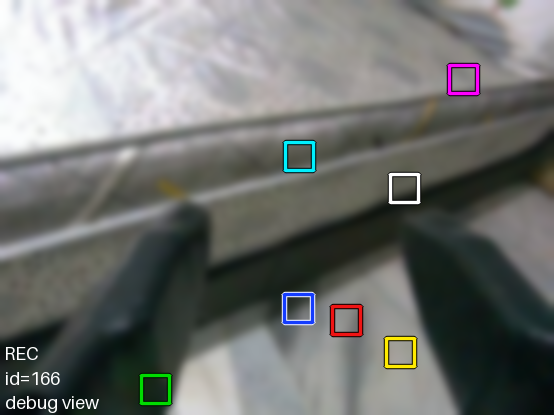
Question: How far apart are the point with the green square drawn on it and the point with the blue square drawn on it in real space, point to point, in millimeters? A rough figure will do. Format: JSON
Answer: {"answer_mm": 670}

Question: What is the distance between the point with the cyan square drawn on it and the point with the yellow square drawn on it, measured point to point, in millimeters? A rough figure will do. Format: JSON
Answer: {"answer_mm": 509}

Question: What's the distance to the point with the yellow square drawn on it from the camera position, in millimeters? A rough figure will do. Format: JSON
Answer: {"answer_mm": 702}

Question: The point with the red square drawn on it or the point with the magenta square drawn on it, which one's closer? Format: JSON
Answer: {"answer": "point with the magenta square drawn on it"}

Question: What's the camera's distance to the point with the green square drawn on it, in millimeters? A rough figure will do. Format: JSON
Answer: {"answer_mm": 65}

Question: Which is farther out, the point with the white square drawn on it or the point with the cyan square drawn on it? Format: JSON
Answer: {"answer": "point with the white square drawn on it"}

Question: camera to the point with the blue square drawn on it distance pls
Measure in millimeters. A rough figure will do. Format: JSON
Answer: {"answer_mm": 709}

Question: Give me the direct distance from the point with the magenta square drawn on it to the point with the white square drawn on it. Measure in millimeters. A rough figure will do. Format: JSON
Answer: {"answer_mm": 209}

